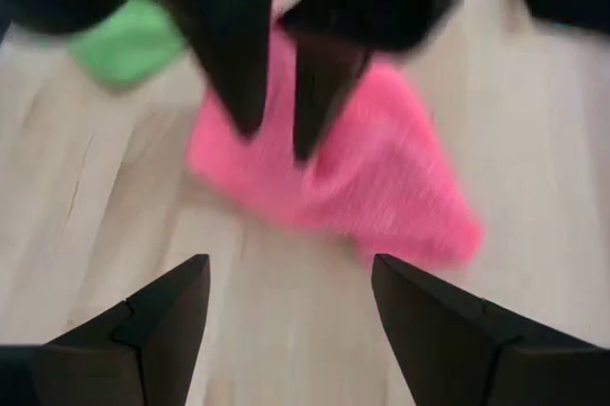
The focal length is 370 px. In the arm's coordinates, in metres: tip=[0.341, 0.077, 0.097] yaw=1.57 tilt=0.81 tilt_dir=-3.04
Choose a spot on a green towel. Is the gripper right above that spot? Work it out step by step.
Green towel: at (133, 44)
Spot straight below the gripper: (302, 318)
Offset right in the image: about -0.119 m
Offset up in the image: about 0.204 m
Image right, in the arm's axes = (cos(yaw), sin(yaw)) = (cos(1.57), sin(1.57)) = (0.001, 1.000)
Image up, in the arm's axes = (-sin(yaw), cos(yaw)) = (-1.000, 0.001)
Move = offset right * image right + offset up * image up = -0.119 * (0.001, 1.000) + 0.204 * (-1.000, 0.001) = (-0.204, -0.119) m
New position = tip + move = (0.341, 0.077) + (-0.204, -0.119) = (0.137, -0.042) m
Distance to move = sqrt((-0.204)^2 + (-0.119)^2) = 0.236 m
Lined up (within 0.02 m)? 0.236 >= 0.02, so no
